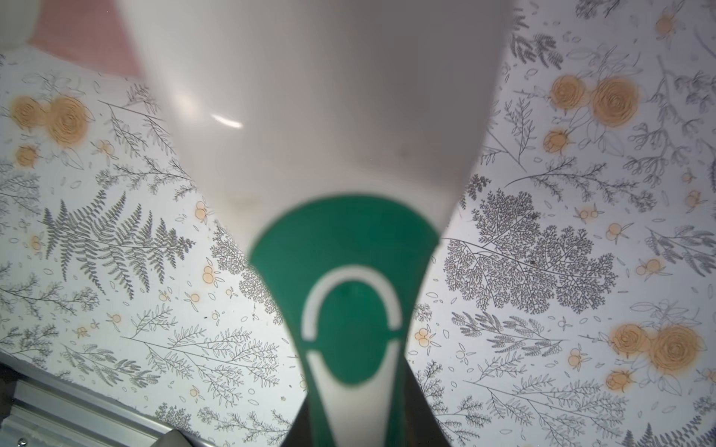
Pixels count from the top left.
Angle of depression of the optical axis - 84°
